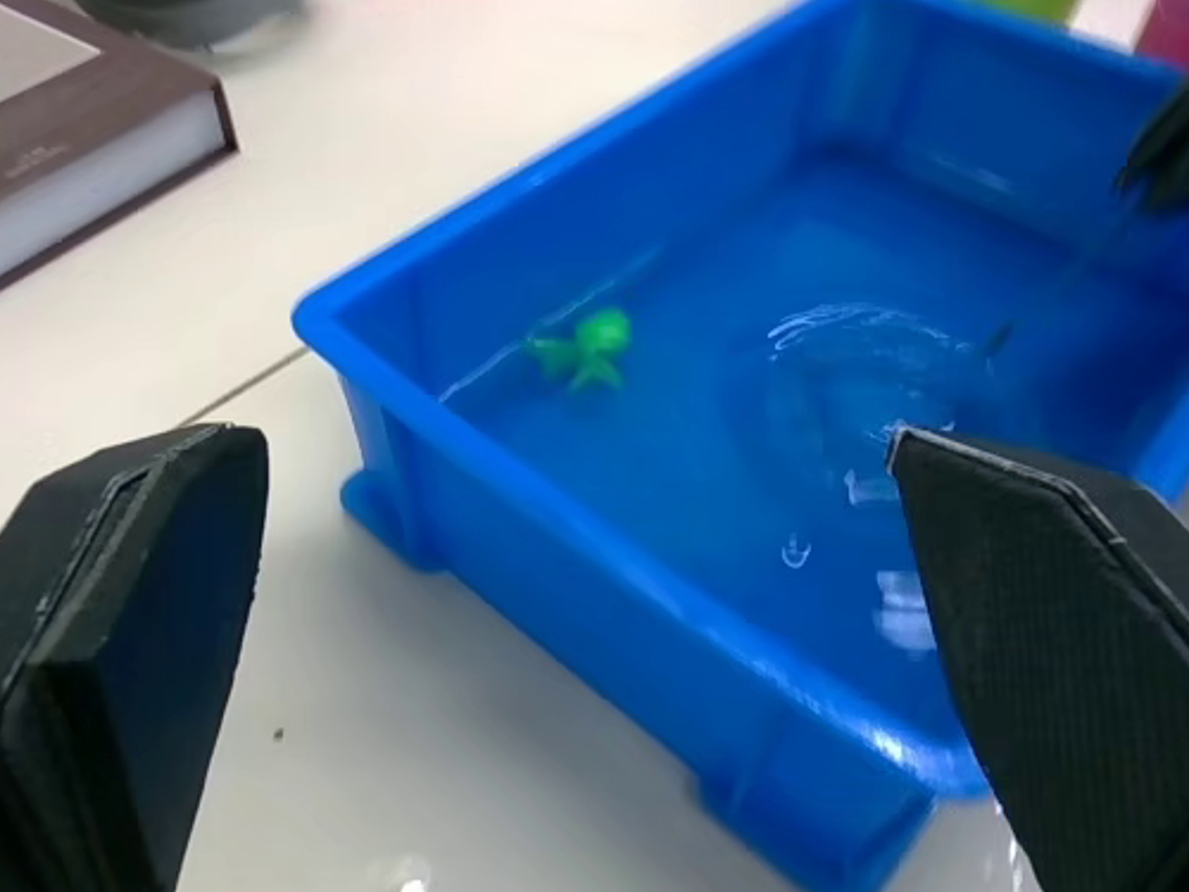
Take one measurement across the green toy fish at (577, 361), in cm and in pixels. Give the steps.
Actual size ~ 3.1 cm
Opposite edges: (544, 375), (628, 341)
Size in pixels = sqrt((628 - 544)**2 + (375 - 341)**2) = 91 px
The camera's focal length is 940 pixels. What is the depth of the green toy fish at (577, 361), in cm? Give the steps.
Distance = focal length * actual size / size in pixels = 940 * 3.1 / 91 = 32.0 cm
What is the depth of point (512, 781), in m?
0.241
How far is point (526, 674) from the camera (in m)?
0.257
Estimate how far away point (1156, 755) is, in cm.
6.1
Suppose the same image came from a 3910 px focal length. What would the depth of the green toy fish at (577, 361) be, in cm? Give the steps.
Distance = focal length * actual size / size in pixels = 3910 * 3.1 / 91 = 133.2 cm
